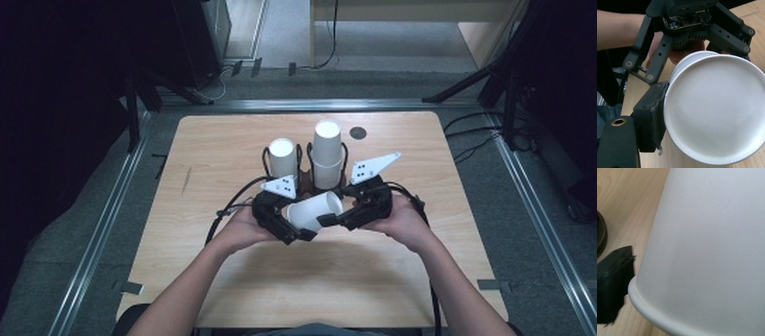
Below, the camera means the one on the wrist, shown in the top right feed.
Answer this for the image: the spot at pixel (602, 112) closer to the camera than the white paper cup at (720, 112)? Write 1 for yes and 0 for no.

0

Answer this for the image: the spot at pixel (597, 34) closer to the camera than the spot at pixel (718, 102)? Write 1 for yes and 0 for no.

0

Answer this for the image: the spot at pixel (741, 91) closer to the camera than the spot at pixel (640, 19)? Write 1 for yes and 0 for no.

1

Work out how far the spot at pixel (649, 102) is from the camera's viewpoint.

75 mm.

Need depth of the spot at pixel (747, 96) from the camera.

75 mm.

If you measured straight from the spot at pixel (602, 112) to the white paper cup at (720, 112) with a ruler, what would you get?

340 mm.

